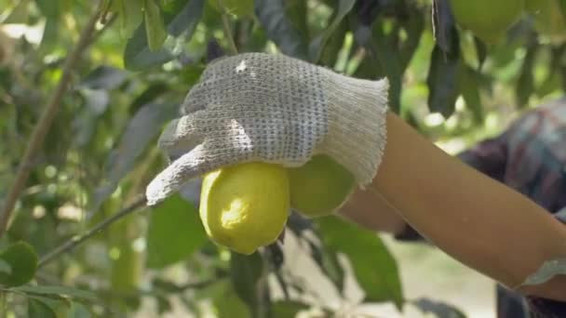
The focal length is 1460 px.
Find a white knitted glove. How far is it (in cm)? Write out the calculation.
Location: (273, 120)
Opposite edges: (163, 133), (386, 107)
Size in pixels = sqrt((386 - 163)**2 + (133 - 107)**2) = 225 px
Real size ~ 16.3 cm
Distance = focal length * real size / size in pixels = 1460 * 16.3 / 225 = 105.8 cm
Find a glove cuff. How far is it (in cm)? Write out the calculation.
Location: (357, 124)
Opposite edges: (353, 78), (362, 188)
Size in pixels = sqrt((362 - 353)**2 + (188 - 78)**2) = 110 px
Real size ~ 8.1 cm
Distance = focal length * real size / size in pixels = 1460 * 8.1 / 110 = 107.5 cm
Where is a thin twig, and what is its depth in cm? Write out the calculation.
Location: (91, 231)
Opposite edges: (37, 264), (144, 199)
Size in pixels = sqrt((144 - 37)**2 + (264 - 199)**2) = 125 px
Real size ~ 11.6 cm
Distance = focal length * real size / size in pixels = 1460 * 11.6 / 125 = 135.5 cm
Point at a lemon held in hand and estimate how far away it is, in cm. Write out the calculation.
Location: (245, 205)
Opposite edges: (208, 235), (286, 171)
Size in pixels = sqrt((286 - 208)**2 + (235 - 171)**2) = 101 px
Real size ~ 7.1 cm
Distance = focal length * real size / size in pixels = 1460 * 7.1 / 101 = 102.6 cm
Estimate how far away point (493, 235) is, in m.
1.162
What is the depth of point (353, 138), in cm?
106.6
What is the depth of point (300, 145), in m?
1.045
